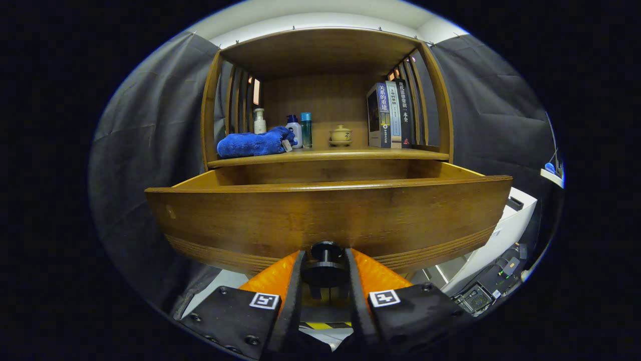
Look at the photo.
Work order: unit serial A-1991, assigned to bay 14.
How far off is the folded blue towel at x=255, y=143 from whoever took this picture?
I'd estimate 32.9 cm.
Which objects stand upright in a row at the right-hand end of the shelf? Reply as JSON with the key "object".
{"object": "books"}
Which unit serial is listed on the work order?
A-1991
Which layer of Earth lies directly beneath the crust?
The mantle
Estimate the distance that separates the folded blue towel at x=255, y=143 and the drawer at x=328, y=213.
Close to 28.3 cm.
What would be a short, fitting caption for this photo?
Robot gripper at an open drawer
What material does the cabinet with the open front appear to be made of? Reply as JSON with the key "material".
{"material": "wood"}
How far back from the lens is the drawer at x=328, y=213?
13.6 cm or so.
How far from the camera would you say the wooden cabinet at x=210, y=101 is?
27.2 cm from the camera.
